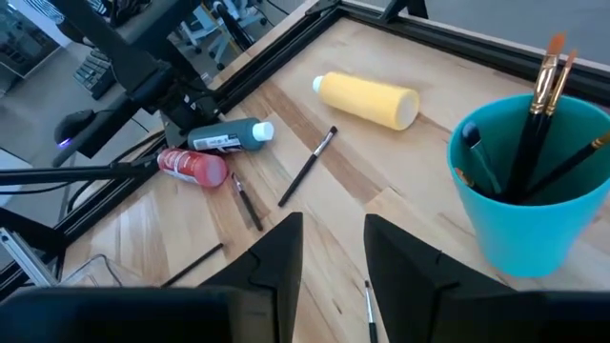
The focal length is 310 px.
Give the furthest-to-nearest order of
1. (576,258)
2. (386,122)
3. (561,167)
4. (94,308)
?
(386,122), (576,258), (561,167), (94,308)

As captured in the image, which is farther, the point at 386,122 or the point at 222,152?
the point at 222,152

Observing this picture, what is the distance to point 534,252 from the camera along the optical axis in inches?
7.76

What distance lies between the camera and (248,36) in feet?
4.505

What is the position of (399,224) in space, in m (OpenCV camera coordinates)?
(0.096, 0.052, 0.313)

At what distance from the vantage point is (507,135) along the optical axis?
0.199 meters

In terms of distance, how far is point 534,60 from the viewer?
32.9 centimetres

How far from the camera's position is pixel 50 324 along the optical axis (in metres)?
0.037

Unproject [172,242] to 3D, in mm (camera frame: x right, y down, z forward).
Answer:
(-201, 105, 468)

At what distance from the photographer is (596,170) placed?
15.9 centimetres

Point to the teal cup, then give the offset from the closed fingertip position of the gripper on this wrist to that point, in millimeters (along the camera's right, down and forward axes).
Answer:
(529,186), offset (136, -10, 92)

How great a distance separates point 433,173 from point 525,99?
15.1 centimetres

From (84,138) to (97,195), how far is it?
8.21 inches

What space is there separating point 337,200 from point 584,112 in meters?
0.240

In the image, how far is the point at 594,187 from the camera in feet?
0.526

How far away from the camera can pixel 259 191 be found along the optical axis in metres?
0.438

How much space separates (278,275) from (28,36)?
638.2 cm

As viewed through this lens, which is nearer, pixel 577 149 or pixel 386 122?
pixel 577 149
